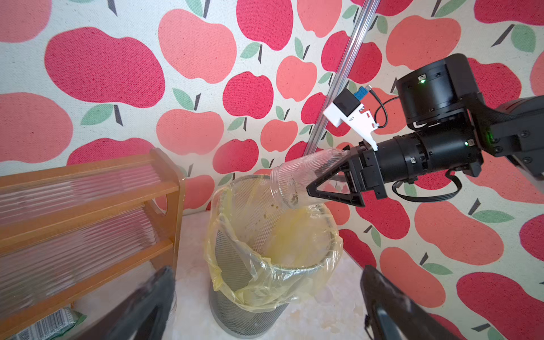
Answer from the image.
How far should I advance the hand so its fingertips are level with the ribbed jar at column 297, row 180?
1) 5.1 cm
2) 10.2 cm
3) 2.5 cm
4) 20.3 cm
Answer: 4
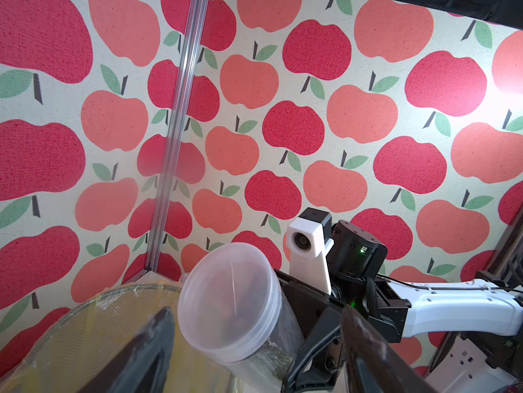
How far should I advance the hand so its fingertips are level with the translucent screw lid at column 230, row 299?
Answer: 2.6 cm
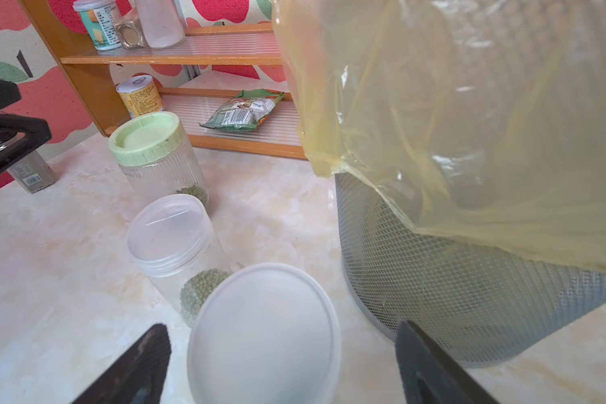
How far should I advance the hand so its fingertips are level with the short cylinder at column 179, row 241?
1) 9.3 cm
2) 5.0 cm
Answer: 1
